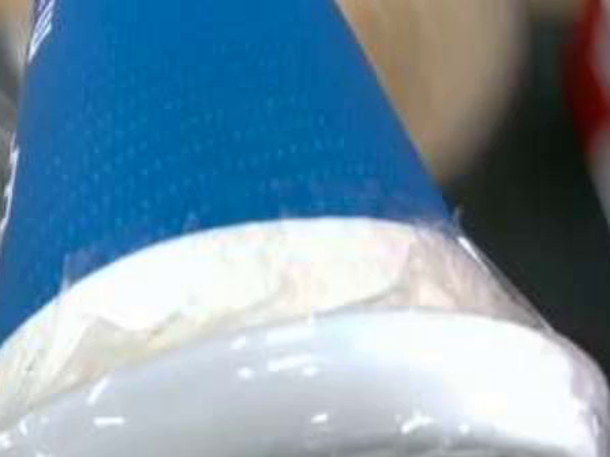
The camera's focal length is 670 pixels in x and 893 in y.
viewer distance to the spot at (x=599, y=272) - 32 cm.
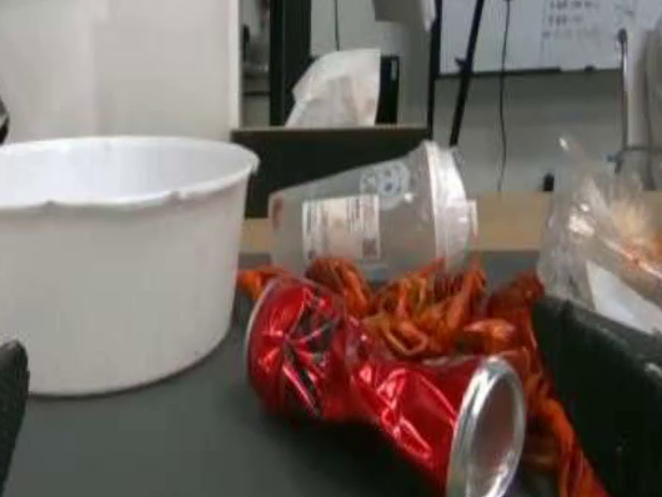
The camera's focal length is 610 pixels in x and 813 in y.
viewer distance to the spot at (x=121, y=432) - 30 cm.
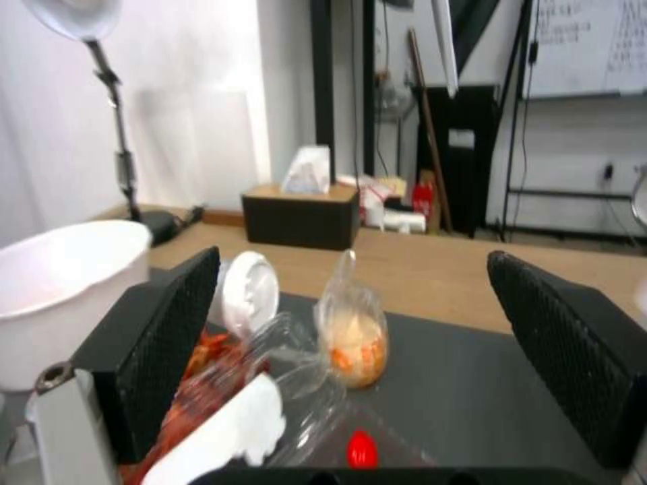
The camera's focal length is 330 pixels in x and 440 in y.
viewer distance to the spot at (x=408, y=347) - 41 cm.
